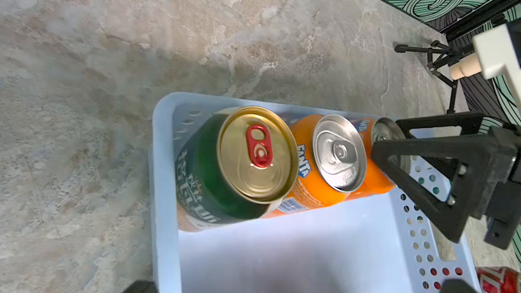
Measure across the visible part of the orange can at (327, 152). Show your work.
Actual span ≈ 6.7 cm
Edges: (312, 208), (338, 115)
Apparent span = sqrt((338 - 312)^2 + (208 - 115)^2) = 97 px
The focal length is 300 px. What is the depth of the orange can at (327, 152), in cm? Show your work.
Distance from the camera = focal length * actual span / apparent span = 300 * 6.7 / 97 = 20.7 cm
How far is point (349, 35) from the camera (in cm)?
49.3
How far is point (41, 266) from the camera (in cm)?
18.6
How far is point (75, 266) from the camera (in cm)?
19.5
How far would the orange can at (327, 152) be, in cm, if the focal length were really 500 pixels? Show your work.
Distance from the camera = focal length * actual span / apparent span = 500 * 6.7 / 97 = 34.5 cm
